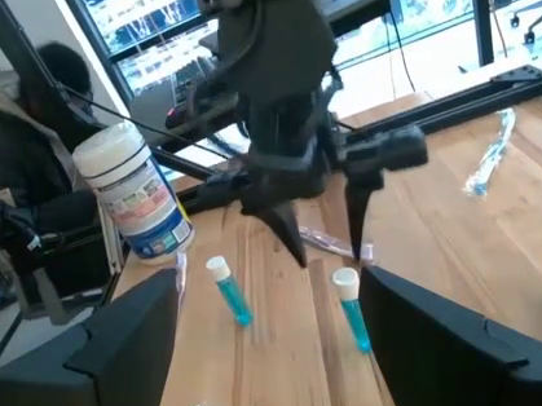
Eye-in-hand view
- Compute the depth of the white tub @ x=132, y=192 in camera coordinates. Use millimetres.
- That's 599 millimetres.
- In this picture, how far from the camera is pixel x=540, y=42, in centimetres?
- Close to 283 centimetres.
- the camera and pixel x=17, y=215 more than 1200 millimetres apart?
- No
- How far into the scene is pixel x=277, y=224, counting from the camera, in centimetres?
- Its depth is about 36 centimetres.
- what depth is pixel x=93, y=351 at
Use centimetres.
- Roughly 6 centimetres from the viewpoint.
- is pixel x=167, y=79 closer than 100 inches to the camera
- Yes
